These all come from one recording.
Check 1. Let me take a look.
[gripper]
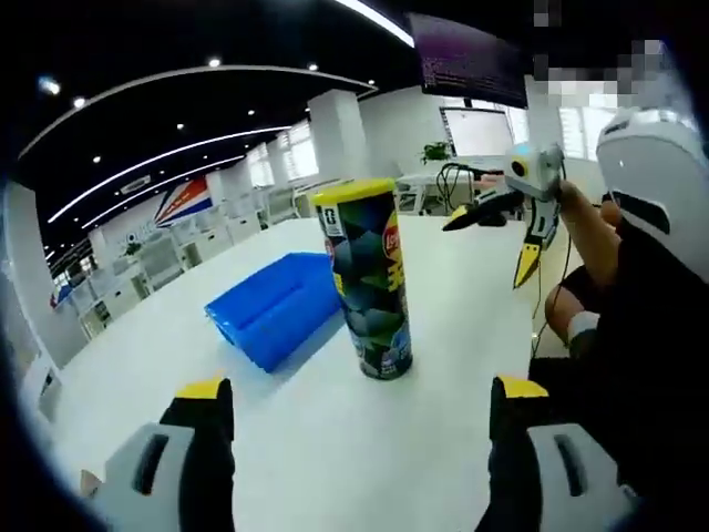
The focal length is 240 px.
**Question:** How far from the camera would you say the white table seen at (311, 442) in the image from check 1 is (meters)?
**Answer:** approximately 0.19 meters

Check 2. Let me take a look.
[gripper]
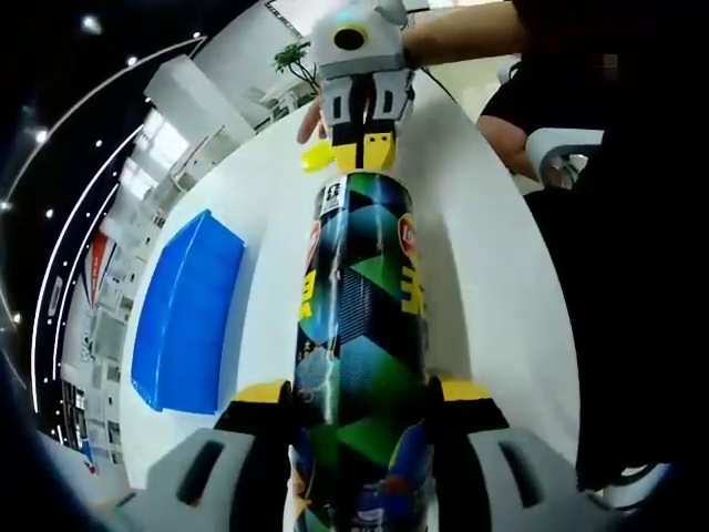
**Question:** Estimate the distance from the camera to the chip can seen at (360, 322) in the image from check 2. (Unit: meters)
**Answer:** approximately 0.09 meters

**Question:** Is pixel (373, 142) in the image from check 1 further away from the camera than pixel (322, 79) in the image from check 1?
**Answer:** yes

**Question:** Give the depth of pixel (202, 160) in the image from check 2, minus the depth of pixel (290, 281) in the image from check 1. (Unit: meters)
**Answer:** 1.72 meters

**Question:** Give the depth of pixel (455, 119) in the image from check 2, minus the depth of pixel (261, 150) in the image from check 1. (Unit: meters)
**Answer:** -5.25 meters

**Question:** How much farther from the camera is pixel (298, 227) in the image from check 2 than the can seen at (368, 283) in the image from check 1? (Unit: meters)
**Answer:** 0.05 meters

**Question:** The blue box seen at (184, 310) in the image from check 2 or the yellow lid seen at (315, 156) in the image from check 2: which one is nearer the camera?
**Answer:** the blue box

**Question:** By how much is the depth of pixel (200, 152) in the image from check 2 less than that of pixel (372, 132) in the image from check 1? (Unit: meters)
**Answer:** 2.28 meters

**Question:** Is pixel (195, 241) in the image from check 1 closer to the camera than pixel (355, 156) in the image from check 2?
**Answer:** no

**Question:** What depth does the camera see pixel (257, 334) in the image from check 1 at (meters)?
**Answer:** approximately 0.26 meters

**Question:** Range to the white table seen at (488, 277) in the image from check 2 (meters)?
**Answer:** approximately 0.14 meters

